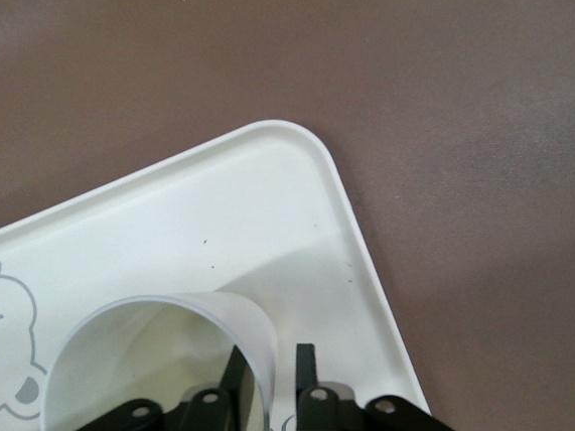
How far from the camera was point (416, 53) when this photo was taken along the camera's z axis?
0.20 m

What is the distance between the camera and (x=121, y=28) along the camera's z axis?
0.23 m

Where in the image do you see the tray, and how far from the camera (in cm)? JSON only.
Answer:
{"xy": [226, 212], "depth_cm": 20.6}

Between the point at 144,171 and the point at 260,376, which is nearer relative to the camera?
the point at 260,376

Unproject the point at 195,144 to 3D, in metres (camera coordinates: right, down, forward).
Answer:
(-0.050, -0.039, 0.215)

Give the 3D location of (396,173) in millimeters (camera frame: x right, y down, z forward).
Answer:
(56, -21, 199)

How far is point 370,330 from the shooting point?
19.1 centimetres

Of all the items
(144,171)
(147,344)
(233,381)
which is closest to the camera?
(233,381)

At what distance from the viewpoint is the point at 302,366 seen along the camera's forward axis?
0.451 feet

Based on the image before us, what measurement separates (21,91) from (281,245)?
17.9 cm

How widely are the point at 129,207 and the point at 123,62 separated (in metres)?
0.08

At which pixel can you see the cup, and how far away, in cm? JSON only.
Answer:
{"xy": [155, 352], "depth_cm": 19.1}

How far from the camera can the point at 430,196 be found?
0.643 feet

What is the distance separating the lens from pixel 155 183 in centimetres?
21.3

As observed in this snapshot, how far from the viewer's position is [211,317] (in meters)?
0.14

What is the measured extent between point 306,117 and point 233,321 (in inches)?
4.50

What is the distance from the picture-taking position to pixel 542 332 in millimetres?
185

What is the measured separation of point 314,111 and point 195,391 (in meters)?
0.15

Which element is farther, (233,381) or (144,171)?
(144,171)
